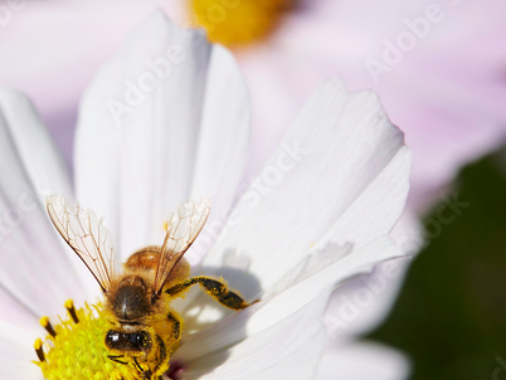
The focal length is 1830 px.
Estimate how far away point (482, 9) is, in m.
0.22
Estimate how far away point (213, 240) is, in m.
0.18
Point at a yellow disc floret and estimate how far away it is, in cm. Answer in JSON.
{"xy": [91, 365], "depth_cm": 18.3}
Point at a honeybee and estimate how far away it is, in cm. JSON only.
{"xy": [141, 281], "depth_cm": 18.3}
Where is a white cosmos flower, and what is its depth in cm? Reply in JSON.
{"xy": [14, 272], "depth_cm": 19.1}
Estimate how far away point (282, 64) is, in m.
0.23
